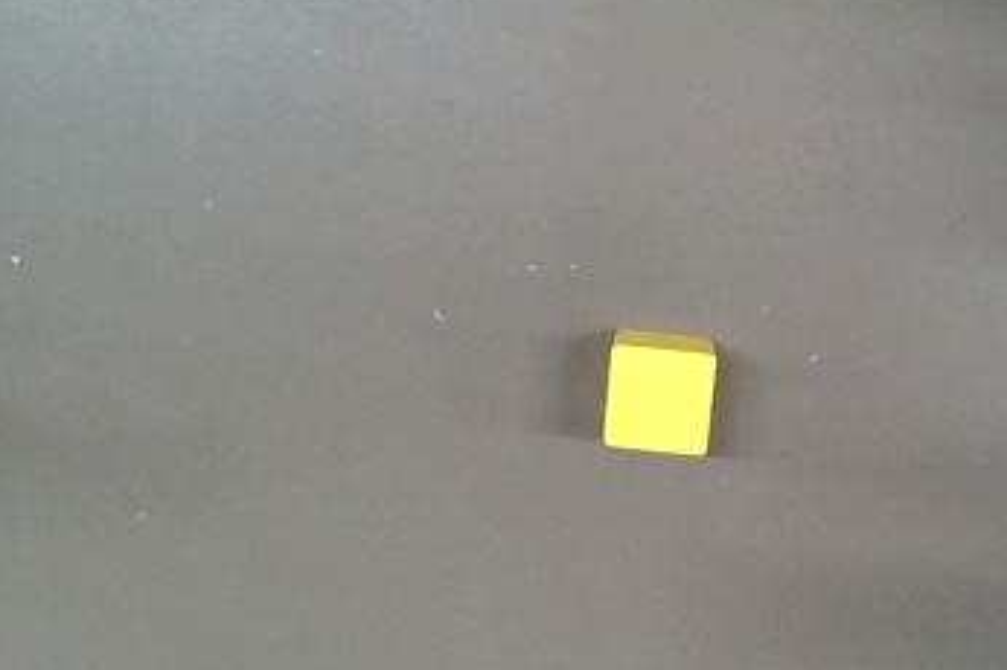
Is the gripper opening of 10 centimetres too narrow to fit around the yellow block seen at <659, 397>? nope
Which horizontal direction must the yellow block seen at <659, 397> itself travel to be centred in the picture? left
